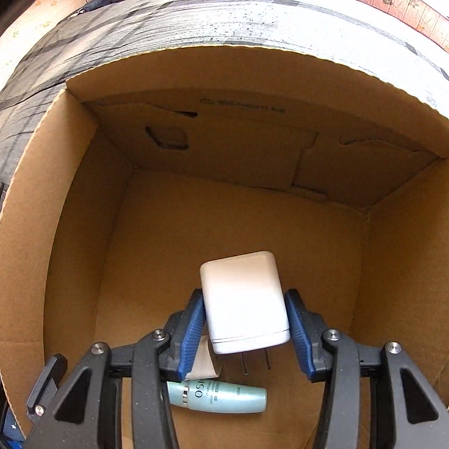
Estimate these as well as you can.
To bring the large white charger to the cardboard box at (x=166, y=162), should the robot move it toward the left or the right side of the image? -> left
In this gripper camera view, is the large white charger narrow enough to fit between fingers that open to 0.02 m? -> no
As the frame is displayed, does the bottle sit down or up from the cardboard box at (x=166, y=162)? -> down
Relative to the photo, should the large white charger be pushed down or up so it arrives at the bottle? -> down
